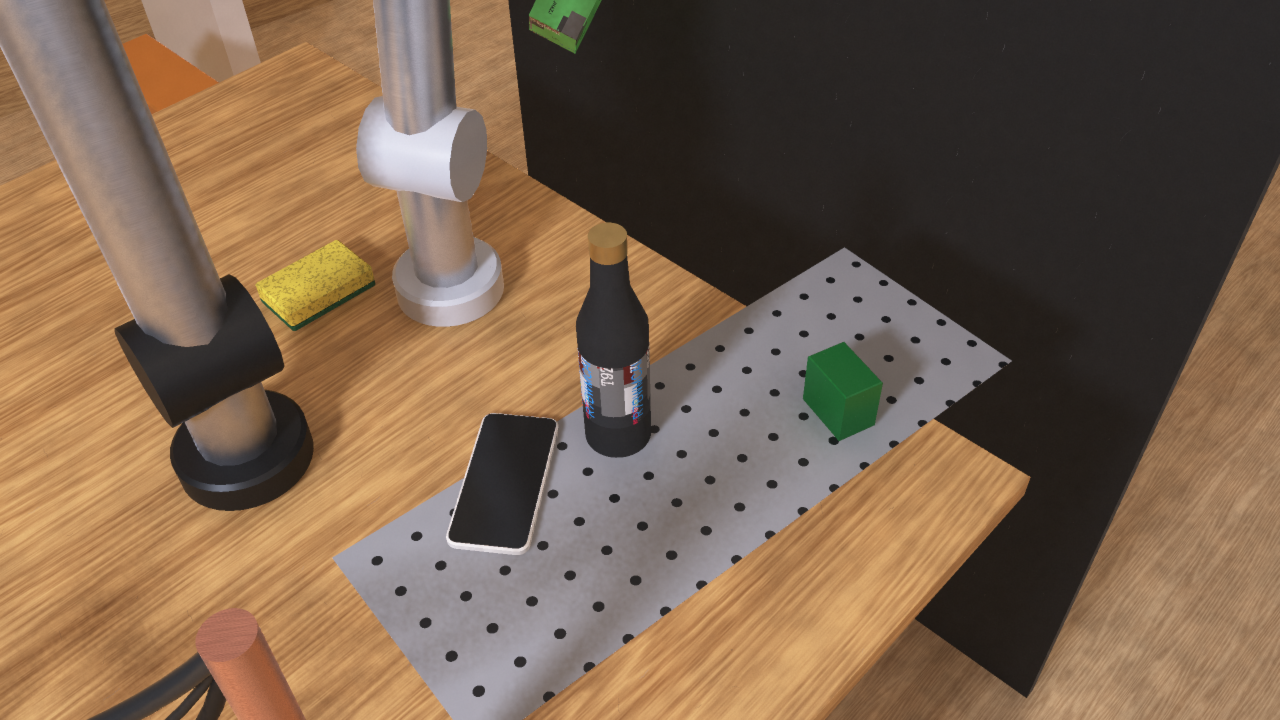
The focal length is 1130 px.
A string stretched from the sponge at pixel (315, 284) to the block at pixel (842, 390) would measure 21.1 in.
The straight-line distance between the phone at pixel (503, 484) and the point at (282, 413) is 8.3 in.
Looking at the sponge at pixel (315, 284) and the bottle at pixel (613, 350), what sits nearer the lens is the bottle.
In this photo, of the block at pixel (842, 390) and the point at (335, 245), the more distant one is the point at (335, 245).
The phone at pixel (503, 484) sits 38.6 in from the camera.
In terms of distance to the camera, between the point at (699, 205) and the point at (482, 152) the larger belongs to the point at (699, 205).
